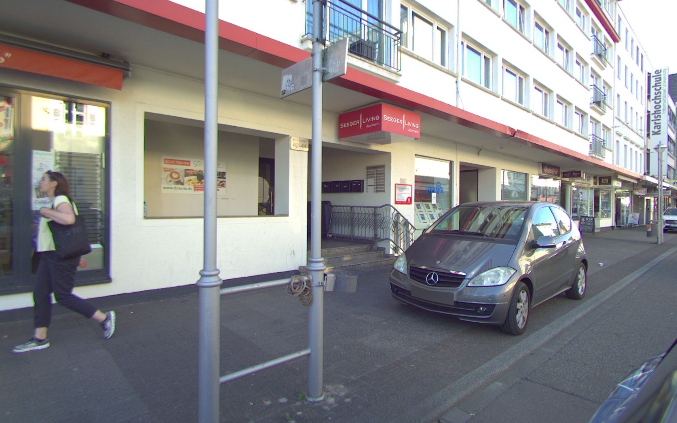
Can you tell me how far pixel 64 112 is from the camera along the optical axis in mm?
9054

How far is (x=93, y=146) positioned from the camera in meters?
5.00

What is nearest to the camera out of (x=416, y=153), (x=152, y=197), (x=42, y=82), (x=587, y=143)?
(x=42, y=82)

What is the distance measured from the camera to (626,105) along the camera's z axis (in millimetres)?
27402

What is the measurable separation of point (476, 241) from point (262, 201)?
223 inches

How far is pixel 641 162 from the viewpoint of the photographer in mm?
31835

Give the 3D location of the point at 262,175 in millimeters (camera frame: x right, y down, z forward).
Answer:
(-1856, -842, 8880)

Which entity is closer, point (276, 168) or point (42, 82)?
point (42, 82)

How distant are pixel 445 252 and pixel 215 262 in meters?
3.66

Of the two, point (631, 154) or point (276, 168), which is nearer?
point (276, 168)

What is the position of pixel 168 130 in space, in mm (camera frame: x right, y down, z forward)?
(-3472, -1601, 7377)

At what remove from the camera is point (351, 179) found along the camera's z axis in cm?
999

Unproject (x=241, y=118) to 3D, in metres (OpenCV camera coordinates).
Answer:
(-1.68, -1.55, 6.24)

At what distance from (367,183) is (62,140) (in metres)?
6.59

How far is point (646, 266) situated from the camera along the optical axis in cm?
918

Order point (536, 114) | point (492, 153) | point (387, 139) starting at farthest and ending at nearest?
1. point (536, 114)
2. point (492, 153)
3. point (387, 139)

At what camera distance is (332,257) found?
800 cm

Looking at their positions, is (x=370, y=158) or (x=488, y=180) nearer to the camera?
(x=370, y=158)

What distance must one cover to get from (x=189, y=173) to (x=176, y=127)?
0.94m

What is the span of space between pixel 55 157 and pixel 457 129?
27.9ft

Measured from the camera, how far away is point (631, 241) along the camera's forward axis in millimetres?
15568

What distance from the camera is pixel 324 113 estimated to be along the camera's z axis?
2.76 metres

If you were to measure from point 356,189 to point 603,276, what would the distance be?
589 centimetres
